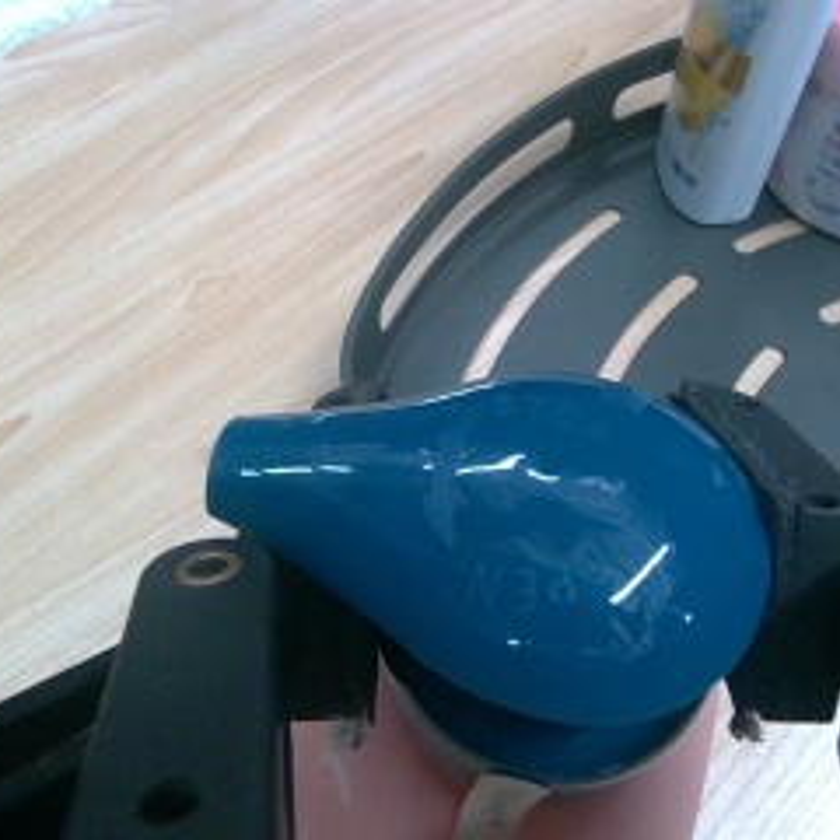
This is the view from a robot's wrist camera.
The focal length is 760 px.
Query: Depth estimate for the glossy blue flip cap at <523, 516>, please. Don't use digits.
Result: Three inches.
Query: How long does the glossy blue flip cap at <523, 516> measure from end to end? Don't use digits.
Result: Two inches.
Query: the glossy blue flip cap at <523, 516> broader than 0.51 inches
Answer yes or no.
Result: Yes.
